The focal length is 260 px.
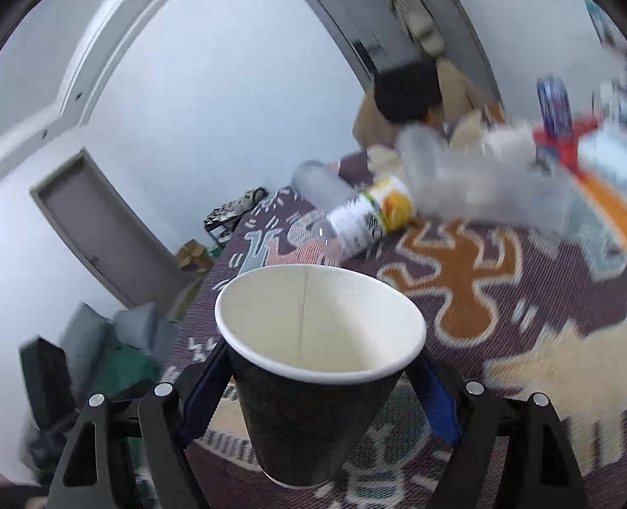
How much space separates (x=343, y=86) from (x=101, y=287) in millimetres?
2608

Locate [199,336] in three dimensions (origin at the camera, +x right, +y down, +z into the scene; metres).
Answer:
(-0.192, 0.135, 0.385)

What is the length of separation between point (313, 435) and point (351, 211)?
0.260 metres

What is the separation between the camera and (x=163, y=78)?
4.654 ft

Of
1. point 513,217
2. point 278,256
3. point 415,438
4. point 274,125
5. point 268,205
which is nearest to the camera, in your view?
point 415,438

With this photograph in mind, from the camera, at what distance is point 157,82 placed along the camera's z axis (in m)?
1.440

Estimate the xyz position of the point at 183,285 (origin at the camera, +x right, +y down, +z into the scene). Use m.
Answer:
(-1.514, 0.346, 2.723)

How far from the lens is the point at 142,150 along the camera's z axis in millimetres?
1880

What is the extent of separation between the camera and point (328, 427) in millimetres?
78

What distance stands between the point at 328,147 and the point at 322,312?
5.778 feet

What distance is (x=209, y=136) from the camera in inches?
69.59

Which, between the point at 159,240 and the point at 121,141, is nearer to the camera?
the point at 121,141

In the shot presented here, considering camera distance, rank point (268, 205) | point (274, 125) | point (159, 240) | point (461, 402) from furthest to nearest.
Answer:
point (159, 240), point (274, 125), point (268, 205), point (461, 402)

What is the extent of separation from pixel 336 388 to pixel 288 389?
0.015 meters

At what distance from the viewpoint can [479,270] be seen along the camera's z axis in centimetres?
21.6

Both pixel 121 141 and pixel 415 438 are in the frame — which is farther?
pixel 121 141

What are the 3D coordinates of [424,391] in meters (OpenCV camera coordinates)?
(0.044, 0.054, 0.084)

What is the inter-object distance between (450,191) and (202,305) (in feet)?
1.429

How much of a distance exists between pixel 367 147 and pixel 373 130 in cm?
9.0

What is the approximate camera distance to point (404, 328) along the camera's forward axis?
103 millimetres

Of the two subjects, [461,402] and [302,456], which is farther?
[302,456]

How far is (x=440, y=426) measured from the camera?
2.59 inches

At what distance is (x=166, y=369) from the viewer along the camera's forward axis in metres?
0.348
